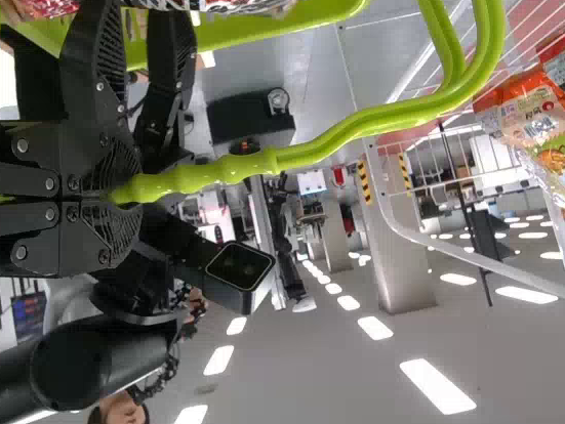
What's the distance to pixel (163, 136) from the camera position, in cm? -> 29.3 cm
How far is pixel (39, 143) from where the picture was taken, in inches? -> 5.3 in
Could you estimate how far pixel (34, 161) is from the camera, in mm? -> 131 mm
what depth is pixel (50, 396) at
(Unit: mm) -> 327 mm
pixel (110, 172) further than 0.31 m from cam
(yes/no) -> no
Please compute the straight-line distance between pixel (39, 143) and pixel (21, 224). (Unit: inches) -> 1.1 in
